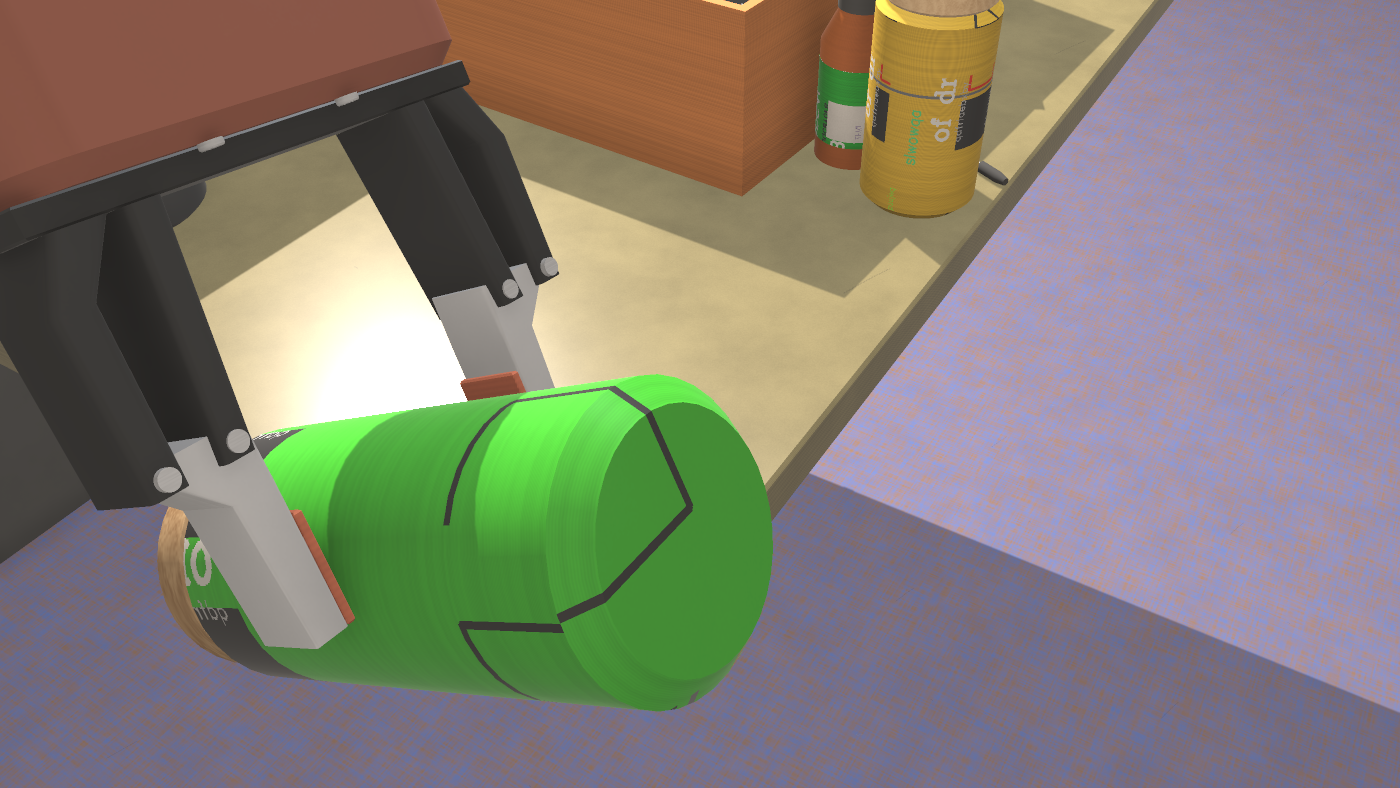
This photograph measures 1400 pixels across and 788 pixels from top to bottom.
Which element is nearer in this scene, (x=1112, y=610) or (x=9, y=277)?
(x=9, y=277)

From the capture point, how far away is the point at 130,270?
0.710ft

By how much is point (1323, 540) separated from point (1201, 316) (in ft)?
1.540

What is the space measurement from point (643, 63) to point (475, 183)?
476 millimetres

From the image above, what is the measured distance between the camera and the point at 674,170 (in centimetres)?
77.0

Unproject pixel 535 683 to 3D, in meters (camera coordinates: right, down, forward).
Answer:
(-0.031, 0.054, 0.221)

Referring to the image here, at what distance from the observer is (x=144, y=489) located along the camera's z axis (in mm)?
210

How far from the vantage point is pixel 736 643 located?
9.11 inches

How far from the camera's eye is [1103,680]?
1.338m

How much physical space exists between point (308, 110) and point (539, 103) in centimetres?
58.1

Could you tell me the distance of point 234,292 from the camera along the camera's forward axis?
674 mm

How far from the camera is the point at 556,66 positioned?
30.70 inches

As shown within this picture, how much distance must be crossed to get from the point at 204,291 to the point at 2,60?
50.9 centimetres

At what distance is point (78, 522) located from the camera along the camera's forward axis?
153.7cm

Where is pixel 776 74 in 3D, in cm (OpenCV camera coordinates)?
(4.7, -19.5, 72.7)

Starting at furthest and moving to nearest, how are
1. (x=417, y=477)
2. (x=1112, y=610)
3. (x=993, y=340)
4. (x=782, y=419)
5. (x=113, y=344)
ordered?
(x=993, y=340)
(x=1112, y=610)
(x=782, y=419)
(x=417, y=477)
(x=113, y=344)

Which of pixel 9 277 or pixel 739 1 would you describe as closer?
pixel 9 277
